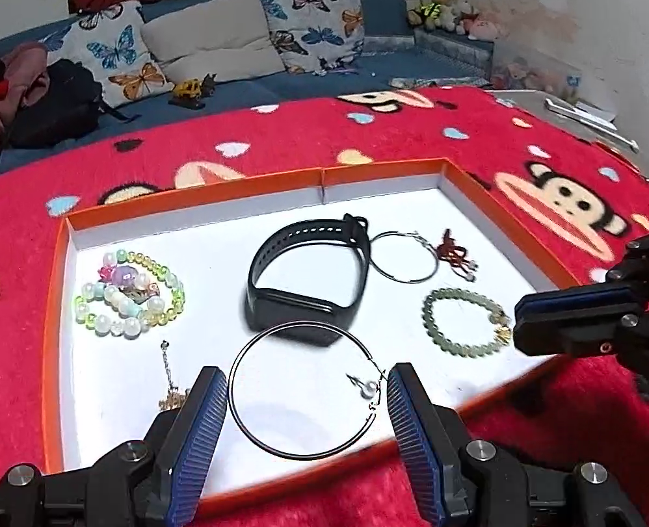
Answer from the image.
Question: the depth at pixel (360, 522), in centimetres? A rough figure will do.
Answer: Estimated at 14 centimetres.

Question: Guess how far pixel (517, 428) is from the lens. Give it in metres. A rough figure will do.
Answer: 0.18 metres, roughly.

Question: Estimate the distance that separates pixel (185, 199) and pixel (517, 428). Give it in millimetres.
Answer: Roughly 243 millimetres in a straight line.

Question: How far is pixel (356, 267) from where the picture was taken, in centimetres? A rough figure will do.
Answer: 25 centimetres, roughly.

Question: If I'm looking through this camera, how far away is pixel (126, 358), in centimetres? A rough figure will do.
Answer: It's roughly 18 centimetres from the lens.

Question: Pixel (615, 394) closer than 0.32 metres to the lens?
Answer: Yes.

